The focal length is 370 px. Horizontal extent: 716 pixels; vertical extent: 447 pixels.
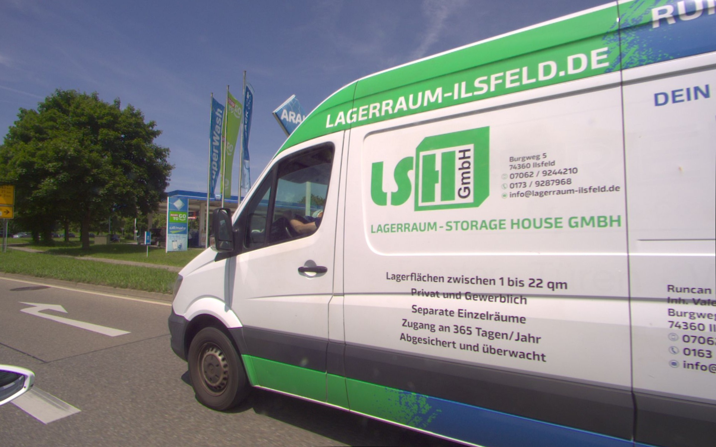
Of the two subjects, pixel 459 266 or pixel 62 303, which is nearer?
pixel 459 266

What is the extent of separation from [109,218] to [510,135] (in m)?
81.0

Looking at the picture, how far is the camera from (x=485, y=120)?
2.04m

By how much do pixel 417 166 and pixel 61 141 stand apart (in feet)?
99.0

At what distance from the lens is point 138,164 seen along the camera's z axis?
90.8ft

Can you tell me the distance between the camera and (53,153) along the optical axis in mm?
22399

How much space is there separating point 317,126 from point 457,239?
3.99ft

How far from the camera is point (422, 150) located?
2231 millimetres

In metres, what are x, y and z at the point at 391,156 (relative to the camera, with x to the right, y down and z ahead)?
(0.21, -0.45, 2.32)

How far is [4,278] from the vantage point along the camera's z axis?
11982mm

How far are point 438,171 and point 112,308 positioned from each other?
769 cm

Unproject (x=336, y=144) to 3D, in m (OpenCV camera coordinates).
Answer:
(-0.16, -0.58, 2.57)

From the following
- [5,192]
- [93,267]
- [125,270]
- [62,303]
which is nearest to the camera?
[62,303]

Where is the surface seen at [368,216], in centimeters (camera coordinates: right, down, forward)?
(6, -8, 237)

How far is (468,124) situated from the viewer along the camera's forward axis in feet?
6.92

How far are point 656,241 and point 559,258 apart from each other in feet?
1.25

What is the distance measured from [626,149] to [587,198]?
26 centimetres

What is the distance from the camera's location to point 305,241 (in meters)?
2.73

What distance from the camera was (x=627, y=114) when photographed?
5.60 ft

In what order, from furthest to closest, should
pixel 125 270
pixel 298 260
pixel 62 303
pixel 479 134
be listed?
pixel 125 270
pixel 62 303
pixel 298 260
pixel 479 134

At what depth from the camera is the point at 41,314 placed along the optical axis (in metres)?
6.70

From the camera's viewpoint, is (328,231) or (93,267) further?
(93,267)

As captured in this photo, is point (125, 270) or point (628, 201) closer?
point (628, 201)
